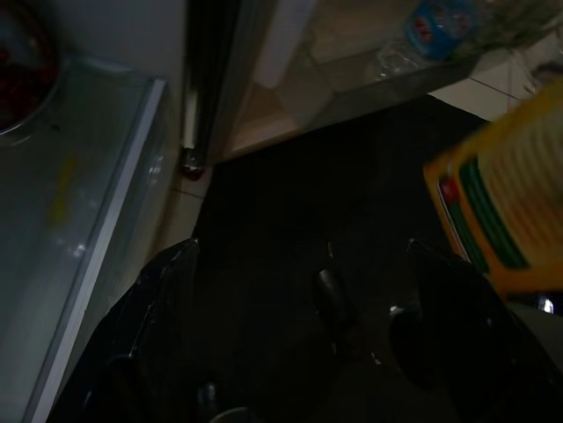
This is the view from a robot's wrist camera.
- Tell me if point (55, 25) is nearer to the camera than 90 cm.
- yep
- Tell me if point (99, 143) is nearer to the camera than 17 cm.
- nope
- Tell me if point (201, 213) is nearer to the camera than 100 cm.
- yep
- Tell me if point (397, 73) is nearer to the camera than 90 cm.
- yep
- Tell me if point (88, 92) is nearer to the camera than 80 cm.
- yep
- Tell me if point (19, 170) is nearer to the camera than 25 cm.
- nope
